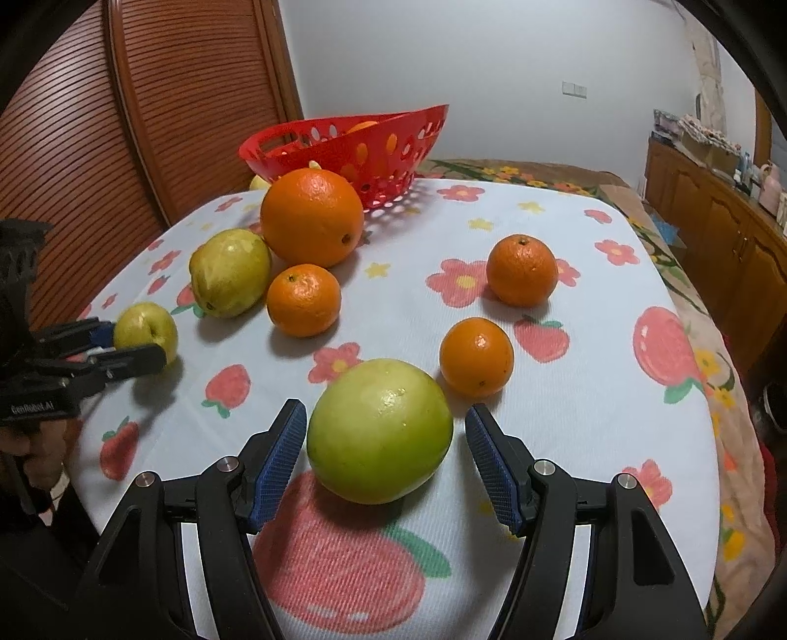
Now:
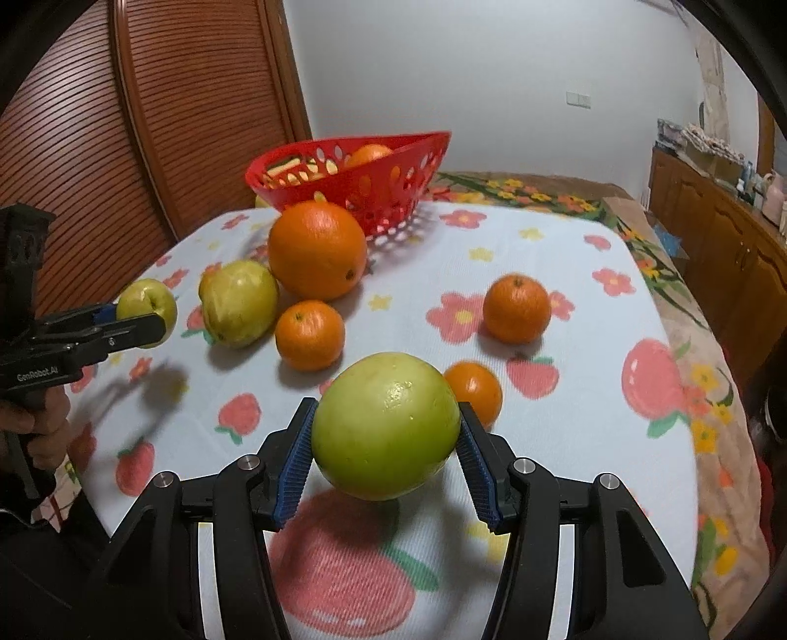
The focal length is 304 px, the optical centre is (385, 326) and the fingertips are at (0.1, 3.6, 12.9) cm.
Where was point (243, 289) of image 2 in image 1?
[234, 255]
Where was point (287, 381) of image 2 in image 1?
[279, 350]
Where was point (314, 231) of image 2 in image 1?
[309, 194]
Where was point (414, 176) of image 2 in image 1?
[411, 147]
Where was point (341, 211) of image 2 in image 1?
[337, 177]
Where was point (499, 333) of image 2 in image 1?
[504, 294]
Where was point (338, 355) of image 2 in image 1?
[334, 319]
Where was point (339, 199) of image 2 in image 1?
[335, 168]
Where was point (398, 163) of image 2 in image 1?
[395, 132]
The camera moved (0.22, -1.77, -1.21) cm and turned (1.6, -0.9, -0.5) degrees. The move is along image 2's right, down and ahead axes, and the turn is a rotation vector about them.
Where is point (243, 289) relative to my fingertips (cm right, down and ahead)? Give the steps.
Same point in image 1: (234, 255)
Lens distortion: too large to triangulate
Depth ≈ 20.0 cm
Right of the camera ≈ -10.1 cm
Down from the camera ≈ -2.6 cm
From the fingertips = (right, down, depth) - fingertips = (-10.1, -2.6, 20.0) - (0.1, 3.6, 12.9) = (-10.2, -6.2, 7.1) cm
Would closing now pinch that exact spot? no
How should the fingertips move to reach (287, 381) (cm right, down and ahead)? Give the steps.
Same point in image 1: (279, 350)
Lens distortion: too large to triangulate
Depth ≈ 19.7 cm
Right of the camera ≈ -6.7 cm
Down from the camera ≈ 3.8 cm
From the fingertips = (right, down, depth) - fingertips = (-6.7, 3.8, 19.7) - (0.1, 3.6, 12.9) = (-6.8, 0.2, 6.8) cm
Would closing now pinch that exact spot? no
